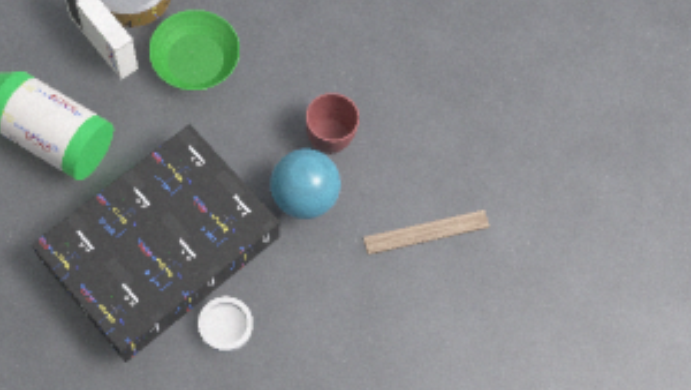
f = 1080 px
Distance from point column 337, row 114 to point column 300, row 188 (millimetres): 119 mm
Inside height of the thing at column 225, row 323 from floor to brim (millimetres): 10 mm
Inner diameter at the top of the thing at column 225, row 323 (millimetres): 41 mm
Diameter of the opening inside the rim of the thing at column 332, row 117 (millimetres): 48 mm
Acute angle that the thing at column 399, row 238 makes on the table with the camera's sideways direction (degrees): 15°
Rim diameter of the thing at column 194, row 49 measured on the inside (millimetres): 89 mm
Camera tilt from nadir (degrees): 22°
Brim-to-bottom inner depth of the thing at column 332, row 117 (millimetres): 42 mm
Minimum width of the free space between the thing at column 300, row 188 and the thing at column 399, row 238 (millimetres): 43 mm
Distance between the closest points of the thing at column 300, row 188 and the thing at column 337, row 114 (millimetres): 11 mm
